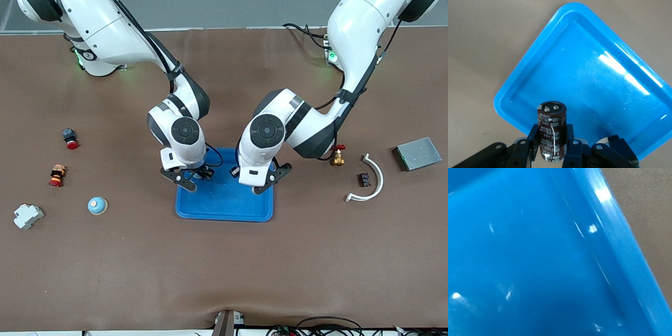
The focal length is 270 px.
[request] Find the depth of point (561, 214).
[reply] about 17.4 centimeters
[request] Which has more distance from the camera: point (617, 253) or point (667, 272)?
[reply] point (667, 272)
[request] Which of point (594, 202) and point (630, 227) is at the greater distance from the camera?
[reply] point (630, 227)
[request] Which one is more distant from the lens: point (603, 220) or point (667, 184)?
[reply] point (667, 184)
